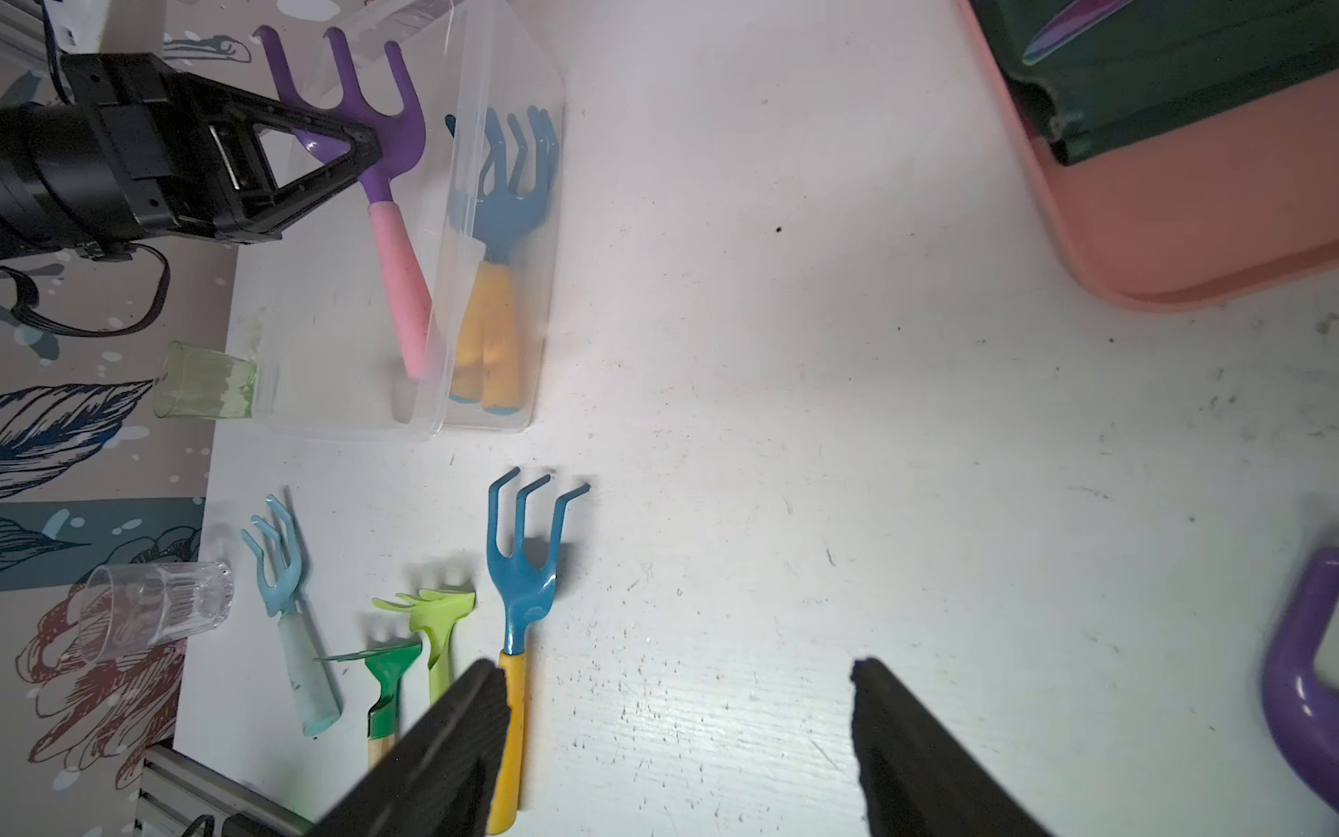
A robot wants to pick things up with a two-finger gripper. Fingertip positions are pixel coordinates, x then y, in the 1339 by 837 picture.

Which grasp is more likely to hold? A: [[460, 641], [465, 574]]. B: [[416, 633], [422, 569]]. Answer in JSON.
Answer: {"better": "B", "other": "slips"}

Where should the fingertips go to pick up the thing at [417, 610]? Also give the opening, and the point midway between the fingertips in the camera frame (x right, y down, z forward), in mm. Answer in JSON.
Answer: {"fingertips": [[424, 558], [434, 641]], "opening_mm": 58, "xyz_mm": [-184, 132, 360]}

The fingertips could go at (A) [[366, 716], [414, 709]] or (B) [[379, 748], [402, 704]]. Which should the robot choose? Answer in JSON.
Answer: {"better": "A", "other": "slips"}

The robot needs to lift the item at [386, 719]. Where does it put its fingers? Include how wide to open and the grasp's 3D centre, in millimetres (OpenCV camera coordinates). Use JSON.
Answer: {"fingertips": [[373, 695], [403, 743]], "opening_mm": 47, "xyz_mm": [-220, 222, 368]}

